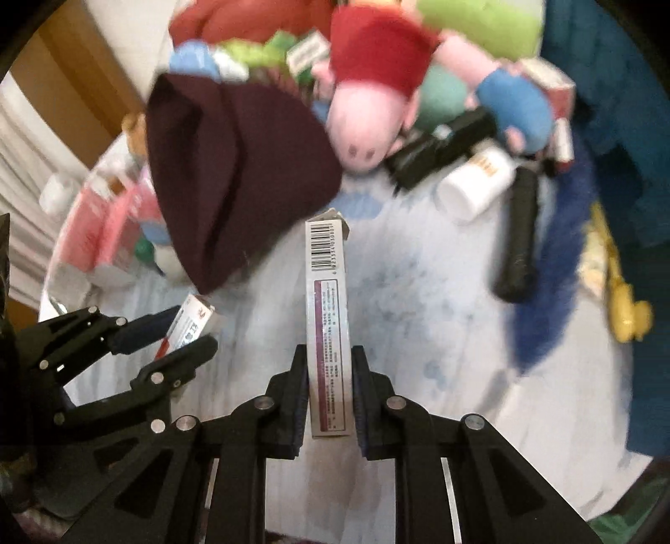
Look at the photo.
Which is more close to camera, the hat at (235, 176) or the long box at (328, 331)?
It looks like the long box is nearer.
At what distance from the camera does the surface at (527, 296) appear, in mm?
Estimated at 161 mm.
What distance separates the surface at (550, 288) from the camera, in mm?
About 154 mm.
how far apart the surface at (287, 147) and the hat at (235, 176)
I need it in mm.
About 48 mm.
How far from the camera would you say the surface at (432, 313) is, in mm?
Roughly 175 mm from the viewpoint.
